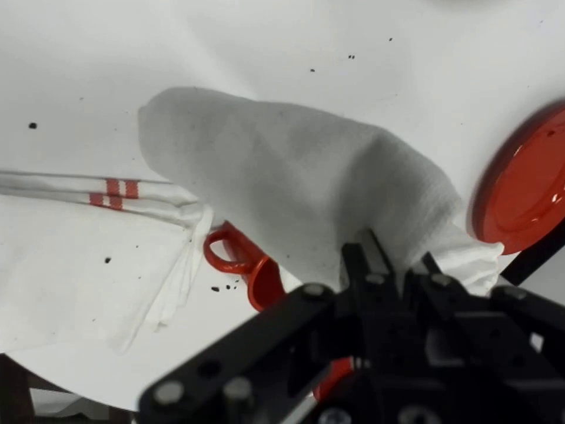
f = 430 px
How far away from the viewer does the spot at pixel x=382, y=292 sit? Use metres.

The spot at pixel x=382, y=292 sits about 0.12 m away.

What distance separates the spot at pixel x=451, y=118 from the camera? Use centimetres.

Estimated at 50 cm.

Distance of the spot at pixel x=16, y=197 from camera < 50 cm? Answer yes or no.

yes

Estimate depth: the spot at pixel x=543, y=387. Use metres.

It's about 0.08 m away.

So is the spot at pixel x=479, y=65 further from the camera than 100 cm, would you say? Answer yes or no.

no

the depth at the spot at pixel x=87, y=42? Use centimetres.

29 cm or so.

